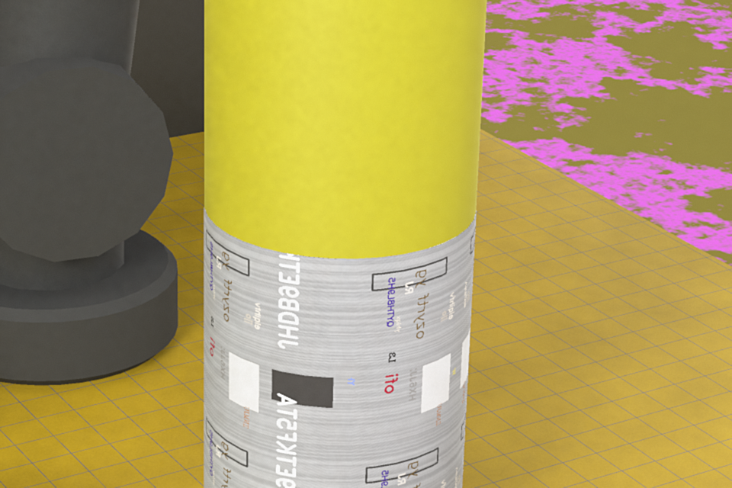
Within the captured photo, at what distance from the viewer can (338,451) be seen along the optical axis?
0.720 metres

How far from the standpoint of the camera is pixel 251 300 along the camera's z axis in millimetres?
710

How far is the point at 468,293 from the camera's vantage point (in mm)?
733

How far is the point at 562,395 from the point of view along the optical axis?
0.956 meters

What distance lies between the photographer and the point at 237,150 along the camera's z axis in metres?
0.695

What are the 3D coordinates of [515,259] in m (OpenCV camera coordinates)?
(0.072, 0.007, 1.087)

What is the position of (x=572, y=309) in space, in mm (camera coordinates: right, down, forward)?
(94, 30, 1036)

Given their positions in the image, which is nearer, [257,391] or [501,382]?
[257,391]

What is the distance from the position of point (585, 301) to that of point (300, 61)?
15.77 inches

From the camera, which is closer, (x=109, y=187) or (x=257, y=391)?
(x=257, y=391)

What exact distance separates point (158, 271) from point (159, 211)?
15.6 centimetres

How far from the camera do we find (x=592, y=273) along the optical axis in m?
1.074

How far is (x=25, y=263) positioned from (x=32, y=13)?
109mm

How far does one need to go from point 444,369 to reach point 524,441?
19.7cm

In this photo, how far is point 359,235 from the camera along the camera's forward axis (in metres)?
0.691

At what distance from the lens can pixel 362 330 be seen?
0.704 metres

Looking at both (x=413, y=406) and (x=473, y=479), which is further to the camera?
(x=473, y=479)

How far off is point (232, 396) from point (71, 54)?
0.239 metres

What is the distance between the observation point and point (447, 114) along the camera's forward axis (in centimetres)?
69.0

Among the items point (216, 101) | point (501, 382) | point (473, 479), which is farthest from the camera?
point (501, 382)

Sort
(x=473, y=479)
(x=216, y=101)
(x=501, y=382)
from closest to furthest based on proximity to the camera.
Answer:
(x=216, y=101)
(x=473, y=479)
(x=501, y=382)

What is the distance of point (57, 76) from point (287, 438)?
24.4cm

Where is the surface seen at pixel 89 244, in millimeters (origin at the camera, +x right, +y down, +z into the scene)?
(-114, 0, 938)
